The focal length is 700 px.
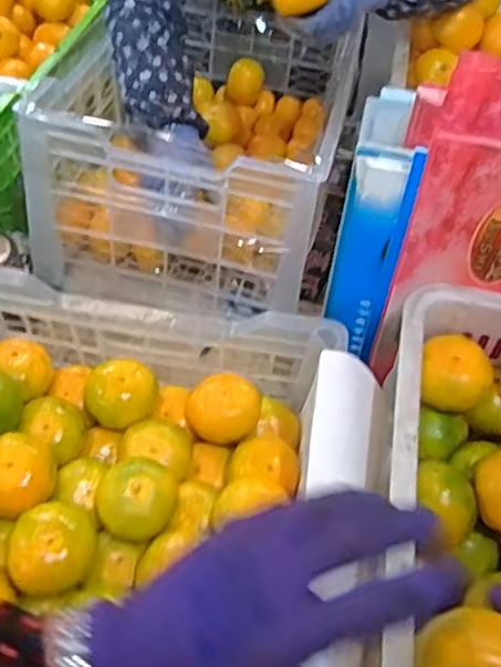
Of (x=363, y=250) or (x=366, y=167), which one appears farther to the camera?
(x=363, y=250)

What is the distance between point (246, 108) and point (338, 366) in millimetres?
645

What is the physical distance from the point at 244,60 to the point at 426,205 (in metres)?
0.612

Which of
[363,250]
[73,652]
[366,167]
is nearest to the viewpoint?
[73,652]

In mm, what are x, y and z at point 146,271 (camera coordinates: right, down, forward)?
(-128, -77, 856)

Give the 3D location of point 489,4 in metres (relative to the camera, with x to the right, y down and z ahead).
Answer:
(0.321, -0.441, 0.890)

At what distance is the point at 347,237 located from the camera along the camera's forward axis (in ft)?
2.031

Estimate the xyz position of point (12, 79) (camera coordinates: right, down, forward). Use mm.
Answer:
(-327, -351, 936)

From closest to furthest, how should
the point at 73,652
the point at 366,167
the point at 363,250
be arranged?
1. the point at 73,652
2. the point at 366,167
3. the point at 363,250

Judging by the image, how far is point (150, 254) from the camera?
83.7cm

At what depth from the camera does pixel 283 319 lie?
23.59 inches

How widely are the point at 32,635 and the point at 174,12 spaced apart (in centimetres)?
75.9

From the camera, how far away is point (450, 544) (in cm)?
53.7

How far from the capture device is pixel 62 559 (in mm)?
538

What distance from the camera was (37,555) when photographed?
53.6cm

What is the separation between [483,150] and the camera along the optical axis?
0.514 m

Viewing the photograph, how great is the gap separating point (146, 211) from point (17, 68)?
1.202 feet

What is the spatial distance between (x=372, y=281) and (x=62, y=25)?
687 mm

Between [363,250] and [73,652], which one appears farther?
[363,250]

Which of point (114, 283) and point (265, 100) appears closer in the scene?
point (114, 283)

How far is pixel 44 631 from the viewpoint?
322 mm

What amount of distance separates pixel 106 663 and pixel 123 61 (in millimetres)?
716

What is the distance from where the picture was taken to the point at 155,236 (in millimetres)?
814
